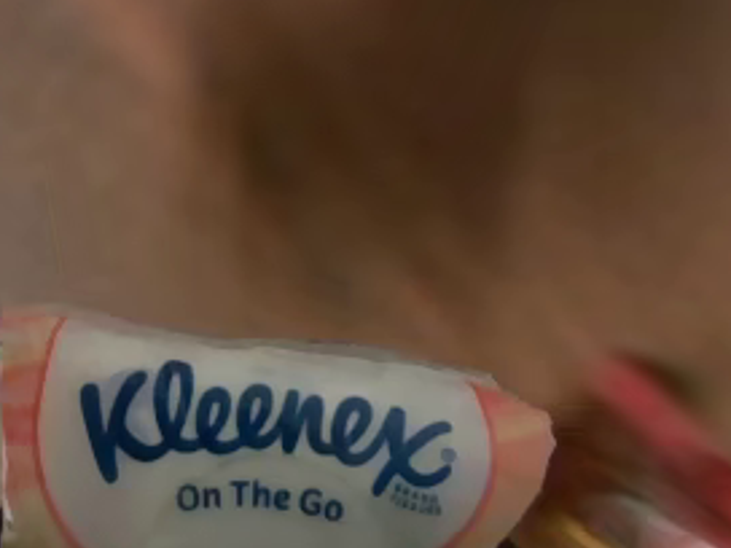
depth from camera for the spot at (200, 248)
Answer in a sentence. The distance from the camera to the spot at (200, 248) is 0.178 m.
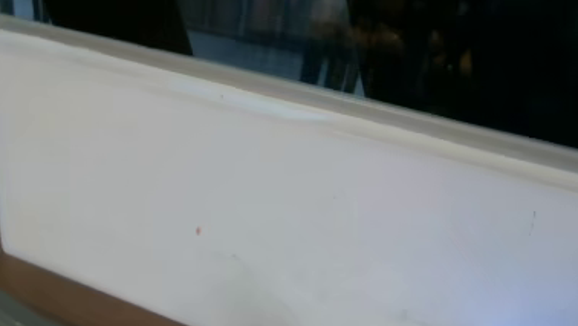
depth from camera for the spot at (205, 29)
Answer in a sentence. The distance from the camera to the spot at (205, 29) is 0.592 m.
